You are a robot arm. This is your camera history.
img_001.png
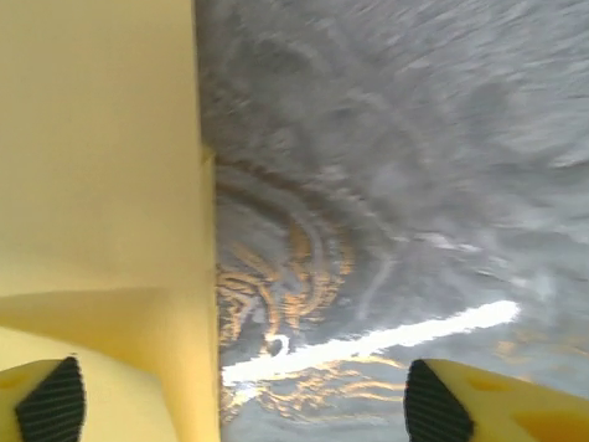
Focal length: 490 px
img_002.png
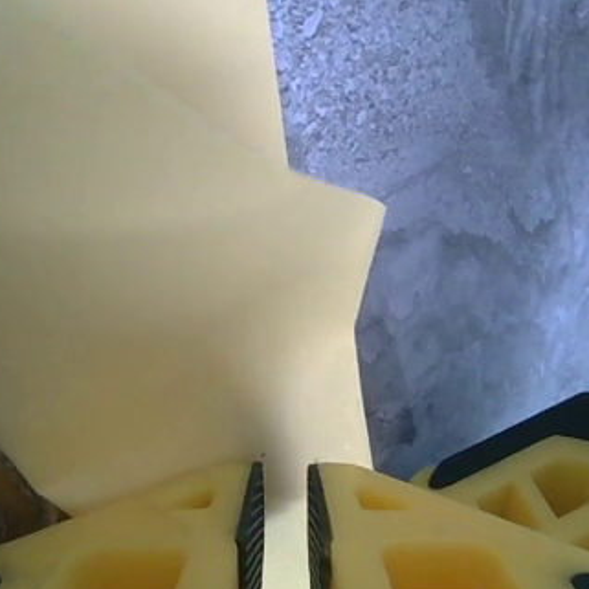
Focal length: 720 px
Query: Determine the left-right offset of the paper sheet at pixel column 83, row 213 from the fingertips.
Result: left 0.7 inches
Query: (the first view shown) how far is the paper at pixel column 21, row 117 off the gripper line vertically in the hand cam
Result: up 1.5 inches
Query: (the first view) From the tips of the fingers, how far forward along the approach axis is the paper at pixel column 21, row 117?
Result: 1.9 inches
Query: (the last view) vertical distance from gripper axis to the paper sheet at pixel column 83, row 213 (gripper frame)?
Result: up 1.8 inches
